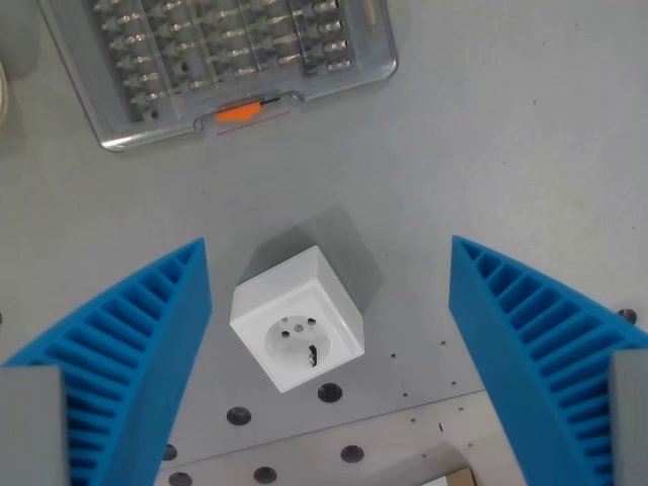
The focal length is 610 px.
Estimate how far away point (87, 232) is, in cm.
38.4
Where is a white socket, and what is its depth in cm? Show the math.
Location: (296, 318)
Opposite edges: (269, 269), (323, 371)
Apparent size = sqrt((323 - 269)**2 + (371 - 269)**2) = 115 px
True size ~ 7.2 cm
Distance = focal length * true size / apparent size = 610 * 7.2 / 115 = 38.2 cm
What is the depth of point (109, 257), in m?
0.392
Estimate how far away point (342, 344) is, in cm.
36.6
